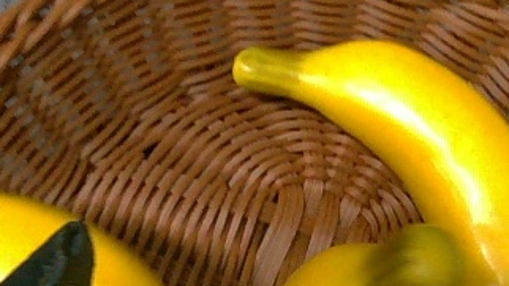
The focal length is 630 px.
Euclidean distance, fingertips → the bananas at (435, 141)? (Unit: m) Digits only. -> 0.120
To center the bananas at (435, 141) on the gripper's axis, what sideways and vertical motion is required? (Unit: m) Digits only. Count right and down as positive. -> (0.056, 0.047)
